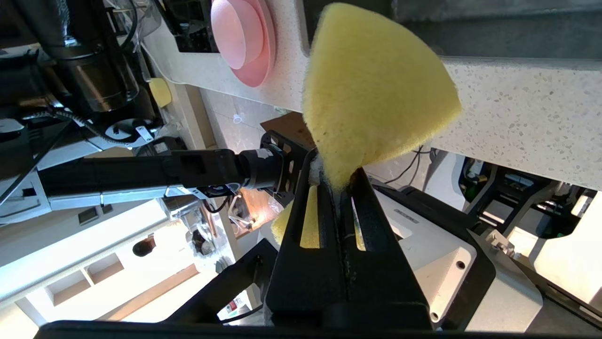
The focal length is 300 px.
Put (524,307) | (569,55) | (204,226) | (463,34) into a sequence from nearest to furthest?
(569,55) → (524,307) → (463,34) → (204,226)

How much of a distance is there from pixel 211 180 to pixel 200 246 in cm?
154.6

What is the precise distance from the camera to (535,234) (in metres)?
0.989

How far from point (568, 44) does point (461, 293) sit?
318 millimetres

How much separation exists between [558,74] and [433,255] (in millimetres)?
231

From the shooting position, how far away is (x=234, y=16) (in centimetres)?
52.5

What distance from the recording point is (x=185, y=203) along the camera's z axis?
1364mm

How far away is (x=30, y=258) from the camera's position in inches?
105.64

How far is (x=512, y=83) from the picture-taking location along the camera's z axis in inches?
10.68

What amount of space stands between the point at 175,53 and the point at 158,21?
10.4 centimetres

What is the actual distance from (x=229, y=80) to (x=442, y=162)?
0.791 m

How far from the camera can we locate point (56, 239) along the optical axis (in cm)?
277.0

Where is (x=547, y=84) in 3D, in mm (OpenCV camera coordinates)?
(206, -71, 253)

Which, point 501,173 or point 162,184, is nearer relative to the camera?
point 162,184

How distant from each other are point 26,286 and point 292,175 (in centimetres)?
342.8

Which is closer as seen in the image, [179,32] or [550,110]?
[550,110]

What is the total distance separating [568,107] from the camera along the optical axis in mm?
249

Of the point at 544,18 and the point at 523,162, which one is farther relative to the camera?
the point at 544,18

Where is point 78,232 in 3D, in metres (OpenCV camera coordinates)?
(-2.107, 0.597, 2.847)

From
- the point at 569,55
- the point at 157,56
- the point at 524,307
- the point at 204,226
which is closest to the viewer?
the point at 569,55

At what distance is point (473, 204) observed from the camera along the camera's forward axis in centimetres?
88.6

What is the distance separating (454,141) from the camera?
1.115 feet

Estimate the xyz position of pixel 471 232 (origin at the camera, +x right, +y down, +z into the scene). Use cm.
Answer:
(25.2, 9.3, 44.8)
